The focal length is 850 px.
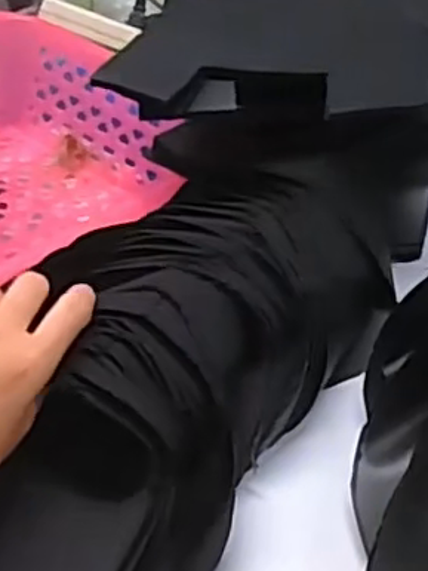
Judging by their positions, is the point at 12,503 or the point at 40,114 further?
the point at 40,114

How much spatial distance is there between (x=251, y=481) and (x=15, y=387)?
153 millimetres

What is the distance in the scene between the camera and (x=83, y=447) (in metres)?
0.467

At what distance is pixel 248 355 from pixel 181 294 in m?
0.063

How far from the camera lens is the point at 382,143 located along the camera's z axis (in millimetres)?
623

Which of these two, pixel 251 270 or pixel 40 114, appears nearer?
pixel 251 270

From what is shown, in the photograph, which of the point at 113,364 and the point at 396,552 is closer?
the point at 396,552

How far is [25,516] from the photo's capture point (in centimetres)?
46.1

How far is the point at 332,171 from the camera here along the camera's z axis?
1.925ft

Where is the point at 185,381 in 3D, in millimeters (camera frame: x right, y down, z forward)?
(-14, 50, 458)

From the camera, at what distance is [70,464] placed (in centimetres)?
46.6

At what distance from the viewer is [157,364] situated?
1.506 feet

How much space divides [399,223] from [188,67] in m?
0.190

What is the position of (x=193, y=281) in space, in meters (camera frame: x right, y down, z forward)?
(-0.011, -0.003, 0.490)

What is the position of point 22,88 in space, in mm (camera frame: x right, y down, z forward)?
(-191, -199, 862)

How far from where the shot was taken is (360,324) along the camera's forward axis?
0.558 metres

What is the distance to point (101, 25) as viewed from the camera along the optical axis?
3.179 feet

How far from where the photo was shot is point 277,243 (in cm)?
53.8

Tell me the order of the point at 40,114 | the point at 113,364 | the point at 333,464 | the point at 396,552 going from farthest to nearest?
1. the point at 40,114
2. the point at 333,464
3. the point at 113,364
4. the point at 396,552

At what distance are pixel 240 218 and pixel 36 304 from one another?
0.154 m

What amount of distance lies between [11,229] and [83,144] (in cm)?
13.3

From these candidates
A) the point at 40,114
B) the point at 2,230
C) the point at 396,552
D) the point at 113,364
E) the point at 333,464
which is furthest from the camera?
the point at 40,114

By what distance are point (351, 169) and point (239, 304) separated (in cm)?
15.3
